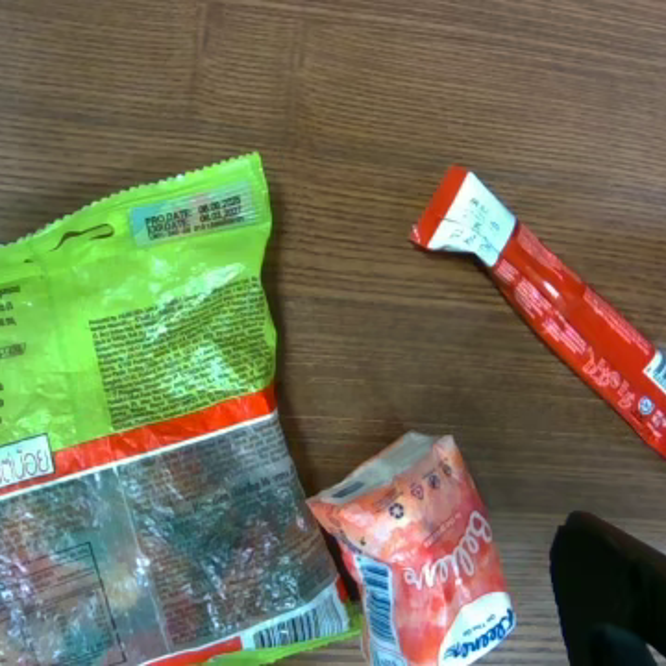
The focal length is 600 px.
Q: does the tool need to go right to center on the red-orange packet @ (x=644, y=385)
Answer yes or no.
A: yes
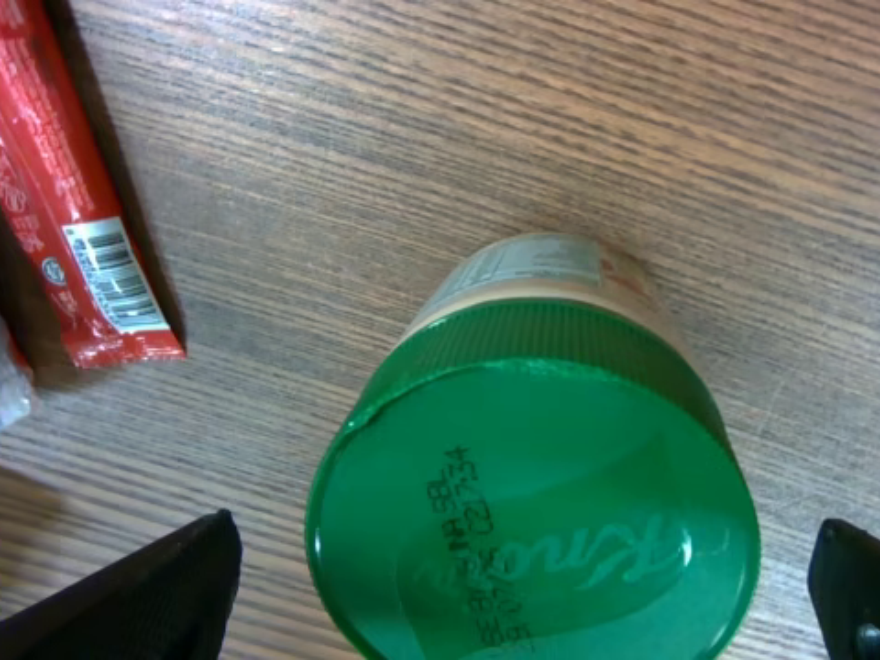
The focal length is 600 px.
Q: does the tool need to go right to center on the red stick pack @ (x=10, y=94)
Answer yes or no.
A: no
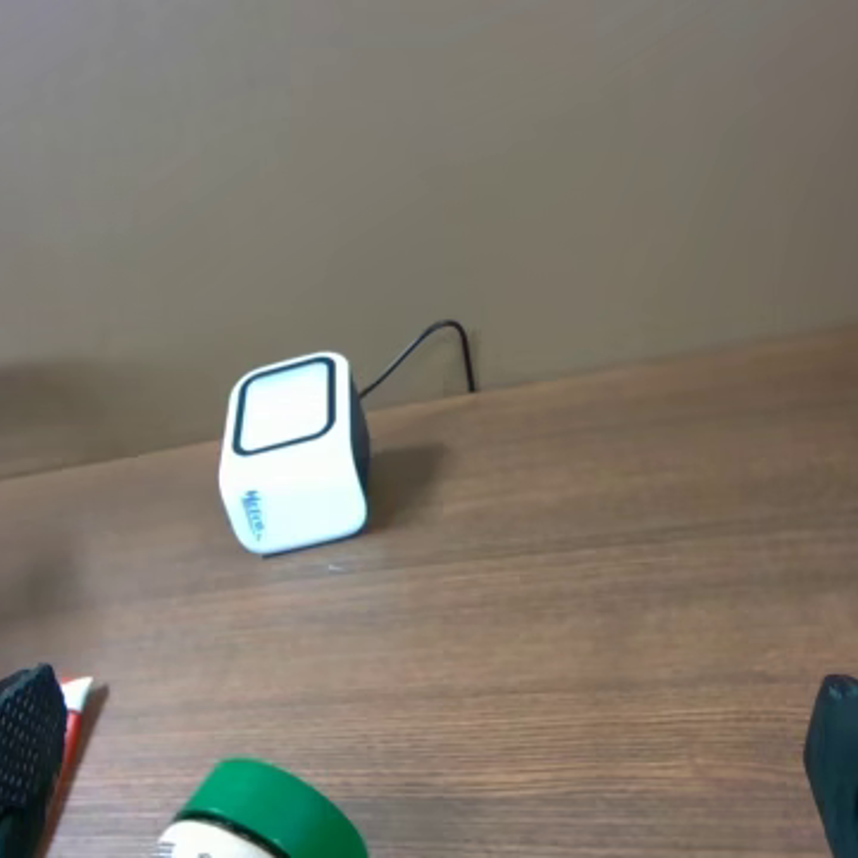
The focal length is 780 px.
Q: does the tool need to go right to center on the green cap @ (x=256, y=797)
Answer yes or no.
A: no
